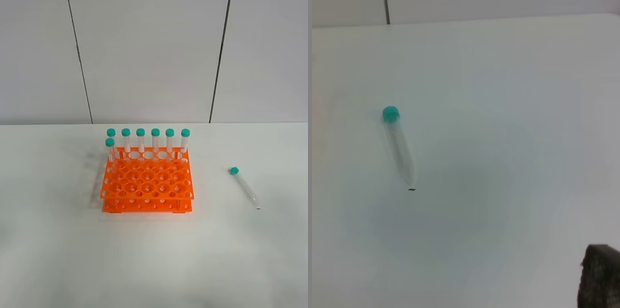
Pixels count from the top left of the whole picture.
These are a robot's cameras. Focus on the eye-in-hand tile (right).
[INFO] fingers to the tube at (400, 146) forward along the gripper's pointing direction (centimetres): 37.9
